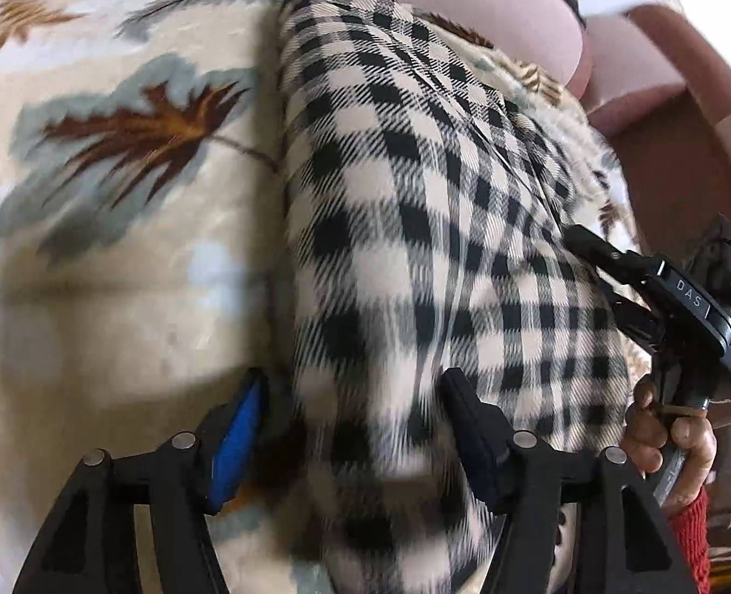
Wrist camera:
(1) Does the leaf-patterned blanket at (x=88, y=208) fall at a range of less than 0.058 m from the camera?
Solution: no
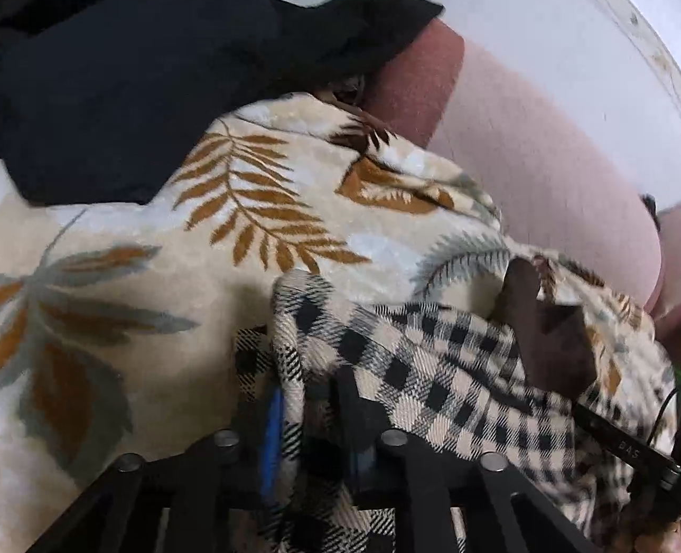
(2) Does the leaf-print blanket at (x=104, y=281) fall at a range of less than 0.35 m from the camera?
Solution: yes
